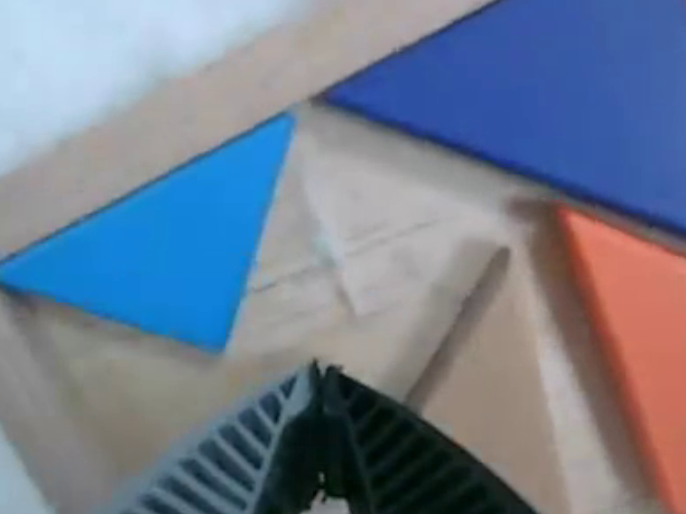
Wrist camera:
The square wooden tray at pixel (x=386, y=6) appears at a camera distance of 0.11 metres.
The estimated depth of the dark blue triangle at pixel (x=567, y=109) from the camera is 0.11 metres.
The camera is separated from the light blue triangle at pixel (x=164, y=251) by 0.11 metres.
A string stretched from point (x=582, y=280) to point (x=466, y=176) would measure 0.02 metres.
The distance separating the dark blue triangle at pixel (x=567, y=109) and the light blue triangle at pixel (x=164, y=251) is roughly 0.06 metres.
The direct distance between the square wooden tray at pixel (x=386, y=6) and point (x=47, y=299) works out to 0.07 metres.
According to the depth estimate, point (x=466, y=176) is 0.12 metres from the camera.
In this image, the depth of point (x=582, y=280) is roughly 0.11 metres.
